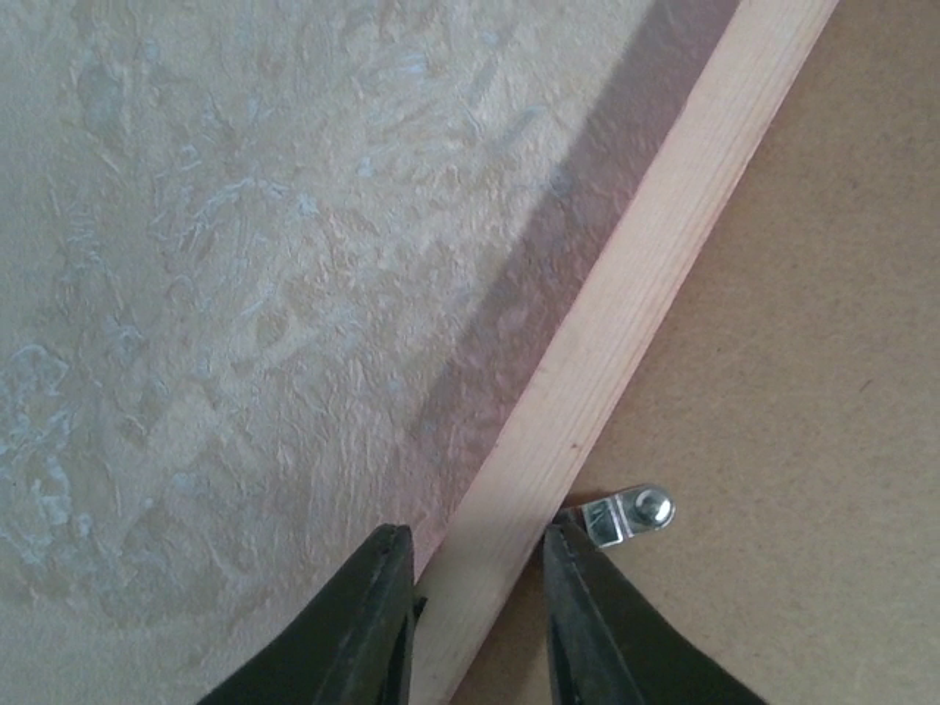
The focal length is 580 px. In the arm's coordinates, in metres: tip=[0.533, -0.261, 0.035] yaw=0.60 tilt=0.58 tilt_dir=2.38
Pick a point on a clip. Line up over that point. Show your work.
Clip: pixel (630, 514)
Spot straight below the gripper: (484, 550)
Gap right in the picture ≈ 0.026 m
Gap up in the picture ≈ 0.006 m
Picture right, in the arm's axes = (cos(yaw), sin(yaw)) = (cos(0.60), sin(0.60)) = (0.825, 0.565)
Picture up, in the arm's axes = (-sin(yaw), cos(yaw)) = (-0.565, 0.825)
Move = gap right × picture right + gap up × picture up = 0.026 × (0.825, 0.565) + 0.006 × (-0.565, 0.825) = (0.018, 0.020) m
New position = tip + move = (0.533, -0.261) + (0.018, 0.020) = (0.551, -0.241) m
Distance to move = √(0.018² + 0.020²) = 0.027 m
Already lined up (within 0.02 m)? 0.027 ≥ 0.02, so no
